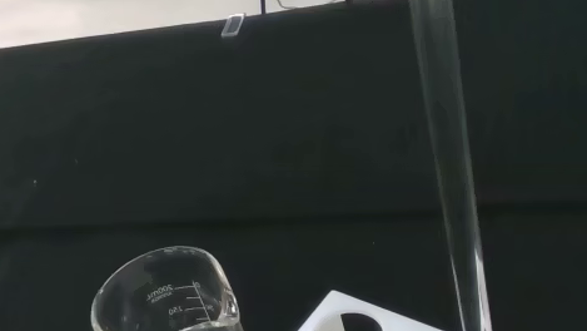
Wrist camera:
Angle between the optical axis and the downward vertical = 55°
